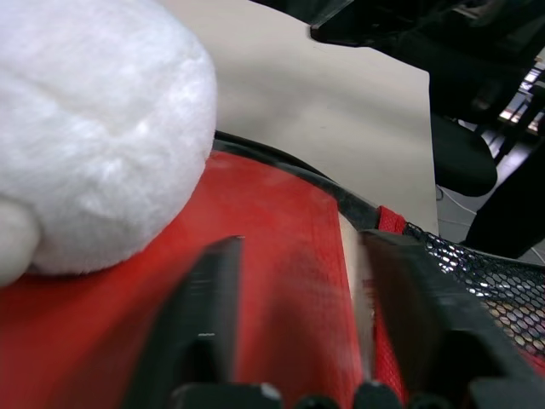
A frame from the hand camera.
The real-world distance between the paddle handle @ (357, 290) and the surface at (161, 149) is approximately 8cm.
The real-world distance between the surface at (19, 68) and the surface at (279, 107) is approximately 20cm.
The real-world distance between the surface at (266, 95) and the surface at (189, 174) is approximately 18cm.
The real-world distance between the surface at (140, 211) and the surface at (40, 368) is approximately 5cm.
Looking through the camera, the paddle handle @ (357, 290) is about 12cm away.
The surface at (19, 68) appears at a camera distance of 7cm.
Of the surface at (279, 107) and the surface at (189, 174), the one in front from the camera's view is the surface at (189, 174).
